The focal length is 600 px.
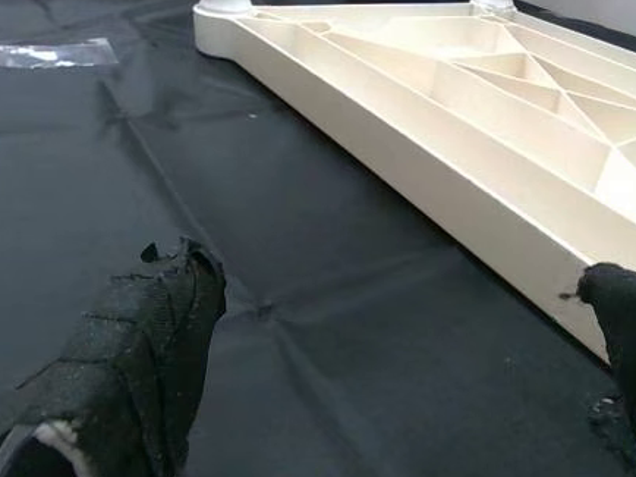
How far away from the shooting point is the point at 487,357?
22.6cm

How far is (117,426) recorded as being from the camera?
68mm

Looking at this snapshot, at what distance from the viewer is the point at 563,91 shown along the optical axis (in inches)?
16.00

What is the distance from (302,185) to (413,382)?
0.146 m

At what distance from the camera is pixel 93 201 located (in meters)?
0.298

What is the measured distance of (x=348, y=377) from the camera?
0.704ft

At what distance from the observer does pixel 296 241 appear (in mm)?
285

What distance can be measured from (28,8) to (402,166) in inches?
16.91

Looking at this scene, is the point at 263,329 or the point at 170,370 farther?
the point at 263,329

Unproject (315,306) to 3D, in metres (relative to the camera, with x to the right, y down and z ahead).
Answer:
(0.000, 0.027, 0.247)

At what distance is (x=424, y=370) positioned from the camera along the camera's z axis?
8.62 inches

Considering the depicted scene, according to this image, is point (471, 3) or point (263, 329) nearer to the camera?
point (263, 329)

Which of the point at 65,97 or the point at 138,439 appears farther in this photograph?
the point at 65,97

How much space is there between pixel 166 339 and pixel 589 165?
313 millimetres

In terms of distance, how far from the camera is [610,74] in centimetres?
50.1

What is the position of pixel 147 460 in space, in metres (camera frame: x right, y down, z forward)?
(-0.020, 0.026, 0.074)

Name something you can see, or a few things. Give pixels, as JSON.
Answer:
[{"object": "clear plastic bag", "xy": [6, 55]}]

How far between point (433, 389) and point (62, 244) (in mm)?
169
